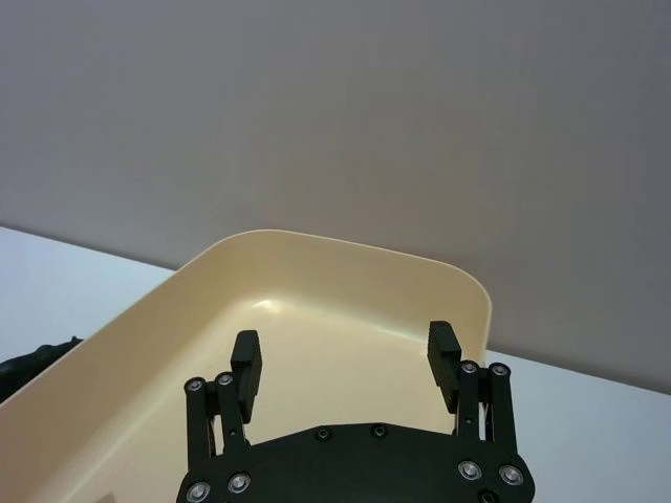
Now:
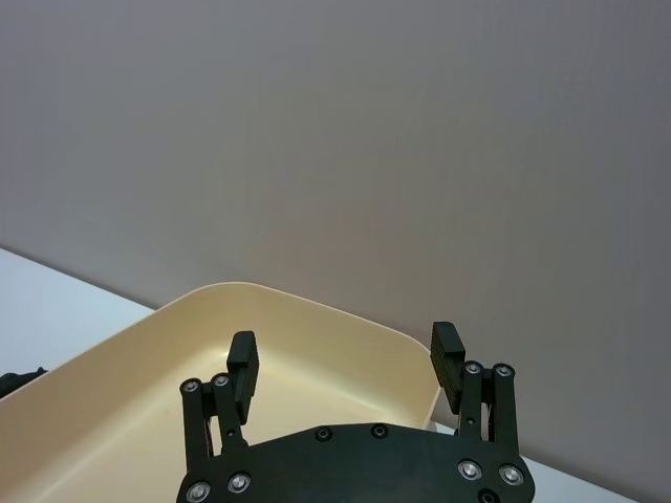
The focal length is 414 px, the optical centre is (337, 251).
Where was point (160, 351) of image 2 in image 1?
[192, 308]
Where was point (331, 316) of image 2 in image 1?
[364, 253]
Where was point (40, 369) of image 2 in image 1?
[73, 338]
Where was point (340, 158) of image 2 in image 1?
[362, 80]
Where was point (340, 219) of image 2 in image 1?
[366, 149]
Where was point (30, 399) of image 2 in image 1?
[75, 366]
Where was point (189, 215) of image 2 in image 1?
[199, 165]
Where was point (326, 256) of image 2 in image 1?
[353, 191]
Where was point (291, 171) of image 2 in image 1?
[309, 101]
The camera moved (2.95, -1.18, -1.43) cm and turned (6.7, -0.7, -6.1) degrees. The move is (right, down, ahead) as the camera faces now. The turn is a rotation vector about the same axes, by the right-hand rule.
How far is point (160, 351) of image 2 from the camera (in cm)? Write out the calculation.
Same point in image 1: (192, 308)
Lens distortion: small
Without the rotation = (192, 308) rotated by (-6.7, 0.7, 6.1) degrees = (187, 342)
Shift in x = 187 - 160 = 27 px
Pixels from centre = 187 - 337 = -150 px
Depth = (focal length * move right - pixels from centre * move ahead) / shift = (414 * 2.95 - (-150) * (-1.43)) / 27 = (1221.3 - 214.5) / 27 = 1006.8 / 27 = 37.3 cm
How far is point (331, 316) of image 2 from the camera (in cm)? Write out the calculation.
Same point in image 1: (364, 253)
Lens distortion: small
Without the rotation = (364, 253) rotated by (-6.7, 0.7, 6.1) degrees = (366, 305)
Shift in x = 366 - 331 = 35 px
Pixels from centre = 366 - 337 = 29 px
Depth = (focal length * move right - pixels from centre * move ahead) / shift = (414 * 2.95 - 29 * (-1.43)) / 35 = (1221.3 - (-41.47)) / 35 = 1262.77 / 35 = 36.1 cm
